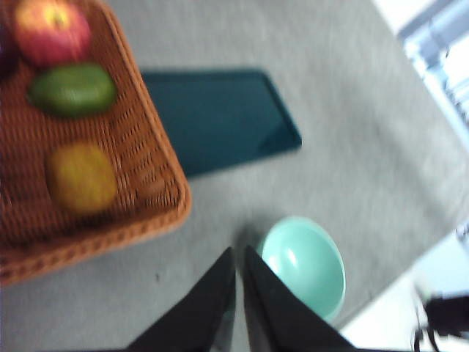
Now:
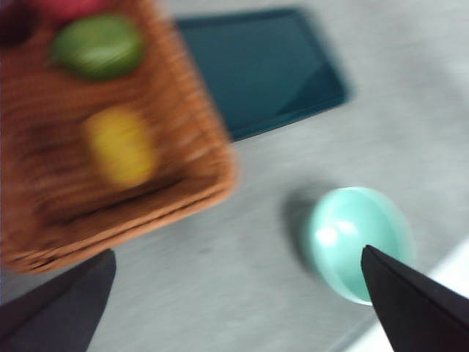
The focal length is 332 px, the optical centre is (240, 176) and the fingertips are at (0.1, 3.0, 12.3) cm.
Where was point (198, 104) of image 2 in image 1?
[163, 140]
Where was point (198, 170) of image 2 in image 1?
[158, 199]
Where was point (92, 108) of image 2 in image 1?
[62, 142]
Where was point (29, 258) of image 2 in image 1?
out of view
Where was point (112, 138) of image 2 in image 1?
[79, 166]
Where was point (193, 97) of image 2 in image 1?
[160, 134]
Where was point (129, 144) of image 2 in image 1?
[93, 173]
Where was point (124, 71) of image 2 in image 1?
[96, 112]
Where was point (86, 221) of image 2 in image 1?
[40, 243]
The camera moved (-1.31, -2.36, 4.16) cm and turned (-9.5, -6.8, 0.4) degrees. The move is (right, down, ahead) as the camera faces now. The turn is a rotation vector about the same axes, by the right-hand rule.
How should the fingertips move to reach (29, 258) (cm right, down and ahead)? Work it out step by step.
Match in image 1: out of view, so can't triangulate
Depth ≈ 21.8 cm
Right of the camera ≈ -13.7 cm
Down from the camera ≈ 5.3 cm
From the fingertips = (right, down, depth) − fingertips = (-13.7, 5.3, 21.8) − (0.1, 3.0, 12.3) = (-13.8, 2.3, 9.5) cm
Between the fingers? no
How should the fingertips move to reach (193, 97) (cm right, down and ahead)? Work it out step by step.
Match in image 1: (160, 134)
Lens distortion: too large to triangulate
Depth ≈ 30.9 cm
Right of the camera = (x − centre x) × depth ÷ focal length = (193 − 240) × 30.9 ÷ 332 = -4.4 cm
Down from the camera = (y − centre y) × depth ÷ focal length = (97 − 176) × 30.9 ÷ 332 = -7.4 cm
From the fingertips = (right, down, depth) − fingertips = (-4.4, -7.4, 30.9) − (0.1, 3.0, 12.3) = (-4.5, -10.4, 18.6) cm
Between the fingers? no
